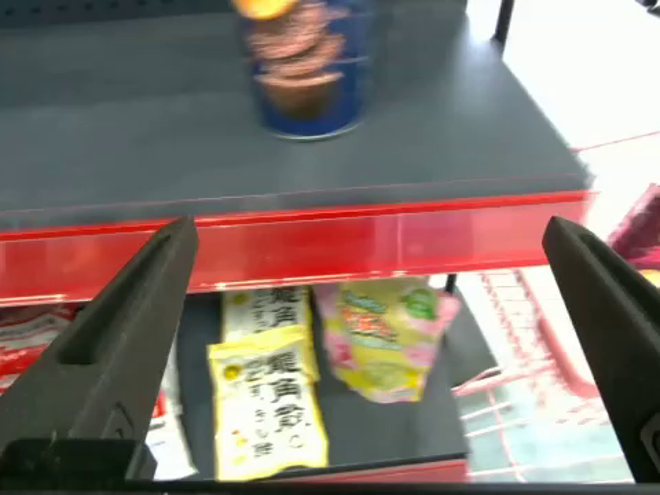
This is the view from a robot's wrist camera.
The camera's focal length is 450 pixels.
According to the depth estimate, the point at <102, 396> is 72 mm from the camera.
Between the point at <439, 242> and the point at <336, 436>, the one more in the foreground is the point at <439, 242>.
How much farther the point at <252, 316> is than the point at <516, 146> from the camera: 363 mm.
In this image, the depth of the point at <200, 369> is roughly 564 mm.
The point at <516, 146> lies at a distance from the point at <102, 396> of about 240 mm.
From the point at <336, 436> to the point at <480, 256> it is 361 mm.
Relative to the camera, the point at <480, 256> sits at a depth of 252 mm.
